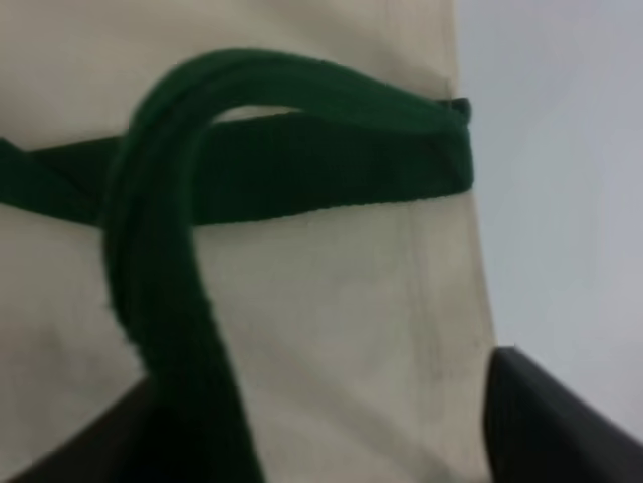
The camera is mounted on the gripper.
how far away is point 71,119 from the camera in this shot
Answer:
Around 26 cm.
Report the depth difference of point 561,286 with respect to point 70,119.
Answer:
Around 10 cm.
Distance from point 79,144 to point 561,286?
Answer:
Around 27 cm.
